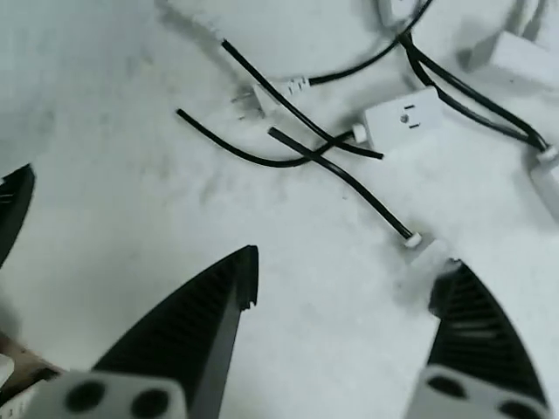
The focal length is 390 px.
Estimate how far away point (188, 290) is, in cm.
11.0
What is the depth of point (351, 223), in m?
0.272
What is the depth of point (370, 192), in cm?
27.0
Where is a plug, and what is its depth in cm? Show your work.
Pixel: (393, 124)
Edges: (354, 138), (441, 107)
Span in pixels = √((441 − 354)² + (138 − 107)²) = 92 px
Physical span ≈ 5.7 cm
Distance from the camera = focal length × physical span ÷ span in pixels = 390 × 5.7 ÷ 92 = 24.2 cm
